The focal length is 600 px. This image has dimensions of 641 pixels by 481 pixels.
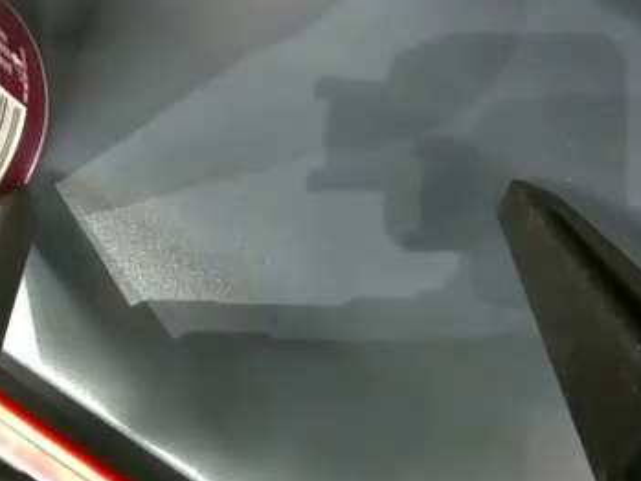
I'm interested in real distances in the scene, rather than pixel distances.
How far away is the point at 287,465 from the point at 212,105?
0.077 m

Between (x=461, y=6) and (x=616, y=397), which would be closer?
(x=616, y=397)

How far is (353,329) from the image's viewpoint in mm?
130

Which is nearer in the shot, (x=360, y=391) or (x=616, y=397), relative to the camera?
(x=616, y=397)

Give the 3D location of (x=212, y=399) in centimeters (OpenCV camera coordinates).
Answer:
(-2.2, 3.3, 12.4)

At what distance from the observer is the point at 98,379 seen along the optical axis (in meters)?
0.121

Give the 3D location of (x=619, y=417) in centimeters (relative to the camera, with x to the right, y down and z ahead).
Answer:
(4.2, 2.5, 9.5)

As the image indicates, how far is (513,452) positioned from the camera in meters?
0.133

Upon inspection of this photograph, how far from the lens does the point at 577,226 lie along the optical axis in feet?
0.371

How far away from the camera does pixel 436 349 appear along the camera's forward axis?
132mm

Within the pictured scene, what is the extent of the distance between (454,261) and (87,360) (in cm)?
8.0

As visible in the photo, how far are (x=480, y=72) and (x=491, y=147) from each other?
0.017 meters

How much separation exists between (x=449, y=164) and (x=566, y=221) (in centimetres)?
3.0

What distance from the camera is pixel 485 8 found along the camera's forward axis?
0.140 meters

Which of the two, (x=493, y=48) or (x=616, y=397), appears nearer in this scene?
(x=616, y=397)

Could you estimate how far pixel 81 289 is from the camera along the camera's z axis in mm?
121

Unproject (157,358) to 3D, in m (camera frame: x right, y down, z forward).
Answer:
(-0.034, 0.025, 0.123)

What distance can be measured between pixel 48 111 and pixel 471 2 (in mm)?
95

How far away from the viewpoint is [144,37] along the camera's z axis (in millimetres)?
128

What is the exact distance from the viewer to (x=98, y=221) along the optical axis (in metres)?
0.123

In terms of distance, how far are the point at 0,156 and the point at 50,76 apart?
0.026m
